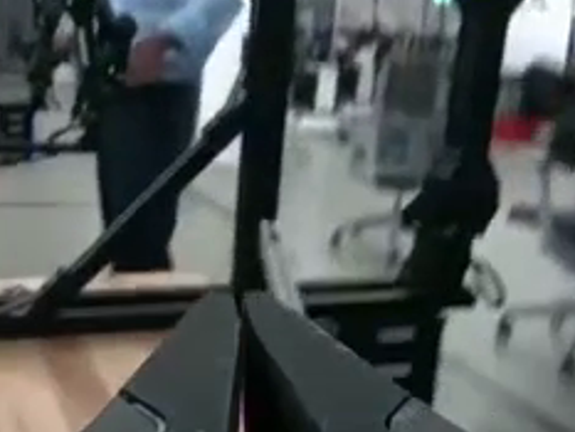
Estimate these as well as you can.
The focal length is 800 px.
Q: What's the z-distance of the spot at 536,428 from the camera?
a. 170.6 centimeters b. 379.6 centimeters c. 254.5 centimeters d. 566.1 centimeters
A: c
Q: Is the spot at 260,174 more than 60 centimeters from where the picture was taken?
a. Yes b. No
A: a
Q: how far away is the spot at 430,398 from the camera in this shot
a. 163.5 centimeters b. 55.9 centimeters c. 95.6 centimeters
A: c
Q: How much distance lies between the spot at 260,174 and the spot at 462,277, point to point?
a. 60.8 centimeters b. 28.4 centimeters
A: b
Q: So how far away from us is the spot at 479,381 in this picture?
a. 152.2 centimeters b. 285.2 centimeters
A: b
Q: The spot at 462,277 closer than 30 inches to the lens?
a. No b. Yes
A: a
